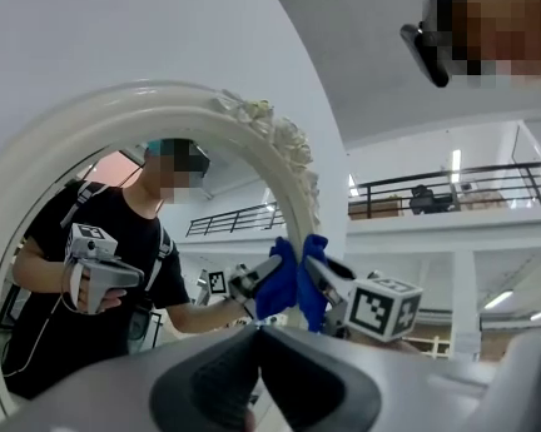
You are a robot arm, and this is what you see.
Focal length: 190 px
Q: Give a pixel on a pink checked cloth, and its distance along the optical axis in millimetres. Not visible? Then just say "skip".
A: skip
Q: Find any cloth. Give the pixel, then the depth in millimetres. Not visible? Then just say "skip".
A: (x=301, y=281), 344 mm
Q: depth check: the point at (x=190, y=360) beyond the point at (x=218, y=337)? Answer yes or no.
A: no
Q: Please report the distance between the lens and the point at (x=118, y=138).
A: It's 140 mm away.
